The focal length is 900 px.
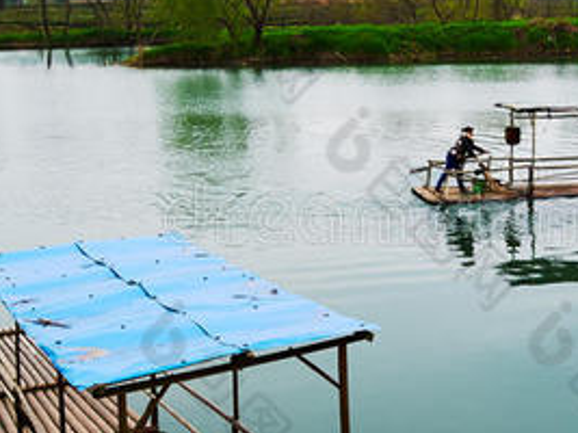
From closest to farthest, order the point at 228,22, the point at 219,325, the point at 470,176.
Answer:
the point at 219,325
the point at 470,176
the point at 228,22

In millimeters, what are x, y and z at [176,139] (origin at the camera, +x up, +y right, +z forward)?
(3380, -4843, 40290)

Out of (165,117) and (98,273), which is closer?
(98,273)

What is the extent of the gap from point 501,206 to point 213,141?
16.1 metres

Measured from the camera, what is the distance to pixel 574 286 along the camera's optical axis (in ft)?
63.1

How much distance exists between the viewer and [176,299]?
30.3 ft

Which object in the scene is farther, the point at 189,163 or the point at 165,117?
the point at 165,117

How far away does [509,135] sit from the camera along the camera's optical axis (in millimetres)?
27022

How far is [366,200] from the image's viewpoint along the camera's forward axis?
27.9 metres

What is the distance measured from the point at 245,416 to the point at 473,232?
1200 cm

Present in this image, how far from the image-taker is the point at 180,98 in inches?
2201

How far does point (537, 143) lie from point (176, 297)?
31.0 metres

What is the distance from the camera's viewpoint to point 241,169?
33.0 metres

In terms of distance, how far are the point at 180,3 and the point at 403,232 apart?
59.3m

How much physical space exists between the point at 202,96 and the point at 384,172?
89.1 ft

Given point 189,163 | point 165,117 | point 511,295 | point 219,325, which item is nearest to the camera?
point 219,325

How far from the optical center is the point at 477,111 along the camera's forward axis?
4703 cm

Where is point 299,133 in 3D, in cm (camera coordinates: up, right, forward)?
(383, 52, 4137)

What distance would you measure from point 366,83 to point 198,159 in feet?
99.6

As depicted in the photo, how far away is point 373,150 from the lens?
120ft

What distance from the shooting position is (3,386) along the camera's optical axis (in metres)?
14.4

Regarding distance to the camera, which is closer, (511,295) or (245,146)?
(511,295)

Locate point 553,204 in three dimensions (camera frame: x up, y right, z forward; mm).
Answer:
(367, 8231, 27258)
